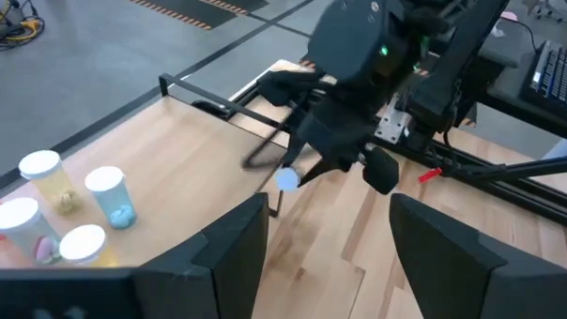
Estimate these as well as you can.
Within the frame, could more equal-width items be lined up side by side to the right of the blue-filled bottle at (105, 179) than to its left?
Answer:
Yes
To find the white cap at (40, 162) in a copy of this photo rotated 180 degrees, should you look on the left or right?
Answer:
Right
